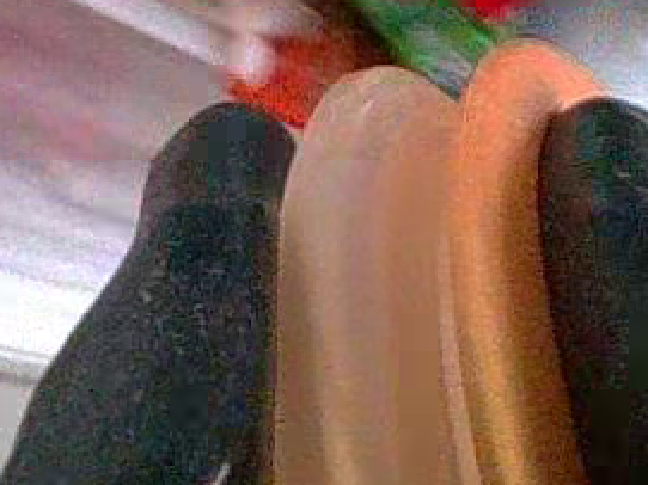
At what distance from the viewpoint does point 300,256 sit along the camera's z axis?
8.3cm

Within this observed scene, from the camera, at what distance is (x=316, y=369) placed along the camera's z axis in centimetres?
7.6

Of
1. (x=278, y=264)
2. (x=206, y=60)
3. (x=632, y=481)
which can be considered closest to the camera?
(x=632, y=481)

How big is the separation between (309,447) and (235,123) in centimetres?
3.4

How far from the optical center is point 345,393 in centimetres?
7.4

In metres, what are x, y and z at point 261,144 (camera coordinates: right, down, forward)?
(-0.006, -0.009, 0.091)

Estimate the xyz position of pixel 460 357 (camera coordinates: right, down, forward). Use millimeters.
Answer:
(10, 8, 71)

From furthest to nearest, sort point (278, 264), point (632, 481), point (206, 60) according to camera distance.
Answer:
point (206, 60) → point (278, 264) → point (632, 481)

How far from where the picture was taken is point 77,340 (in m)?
0.069

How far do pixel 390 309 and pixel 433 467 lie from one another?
1.3 centimetres

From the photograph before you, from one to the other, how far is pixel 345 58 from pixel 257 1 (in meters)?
0.085

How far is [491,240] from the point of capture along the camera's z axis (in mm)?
76

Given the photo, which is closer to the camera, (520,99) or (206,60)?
(520,99)

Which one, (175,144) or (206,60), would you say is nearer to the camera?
(175,144)

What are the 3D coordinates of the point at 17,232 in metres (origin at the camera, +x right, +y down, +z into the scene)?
(-0.239, -0.008, 0.768)

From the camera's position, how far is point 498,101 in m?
0.092

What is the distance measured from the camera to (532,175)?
0.086 m

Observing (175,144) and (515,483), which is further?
(175,144)

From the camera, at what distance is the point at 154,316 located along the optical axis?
66 mm

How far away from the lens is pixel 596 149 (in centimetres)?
8.0

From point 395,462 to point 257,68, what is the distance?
51.8 cm

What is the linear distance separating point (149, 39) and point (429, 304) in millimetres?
536
